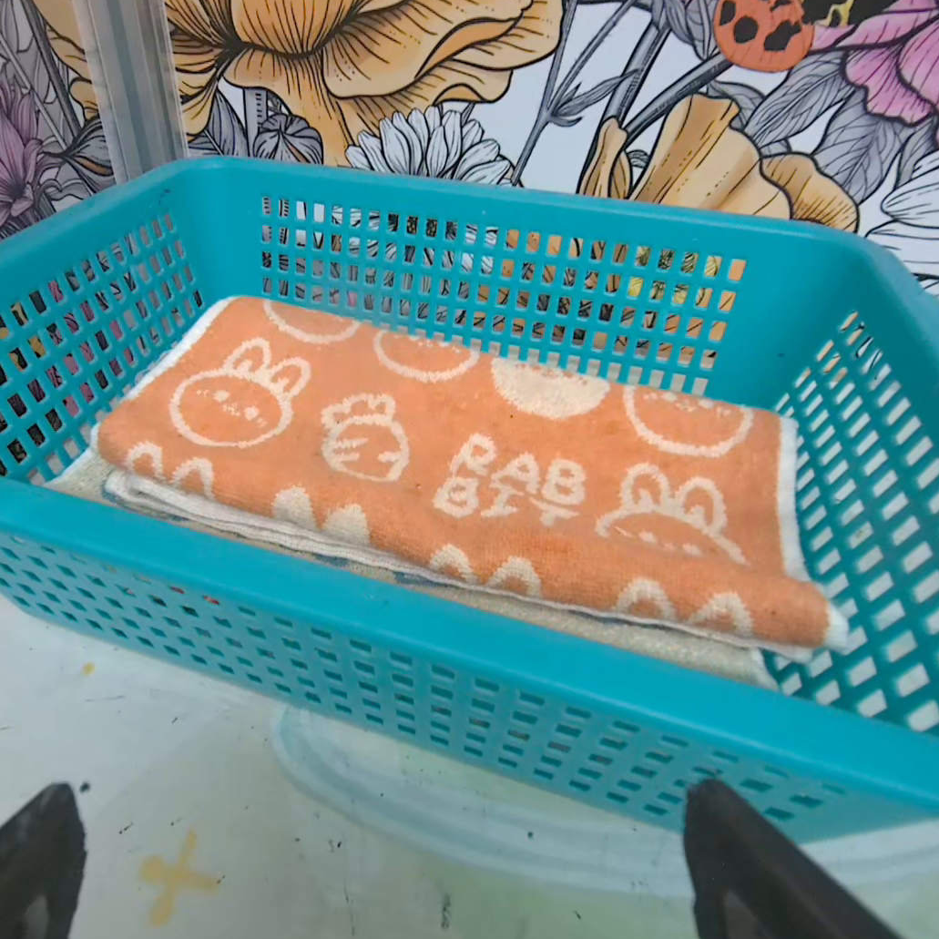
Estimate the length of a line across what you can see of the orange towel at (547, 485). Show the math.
True span ≈ 25.7 cm
Endpoints: (127, 392), (794, 540)
Apparent span = sqrt((794 - 127)^2 + (540 - 392)^2) = 683 px
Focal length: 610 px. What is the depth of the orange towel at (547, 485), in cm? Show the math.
Depth = focal length * true span / apparent span = 610 * 25.7 / 683 = 23.0 cm
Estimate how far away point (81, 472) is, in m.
0.245
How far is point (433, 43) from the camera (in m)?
0.369
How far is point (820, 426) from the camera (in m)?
0.243
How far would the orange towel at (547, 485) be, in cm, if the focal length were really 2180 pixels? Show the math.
Depth = focal length * true span / apparent span = 2180 * 25.7 / 683 = 82.0 cm
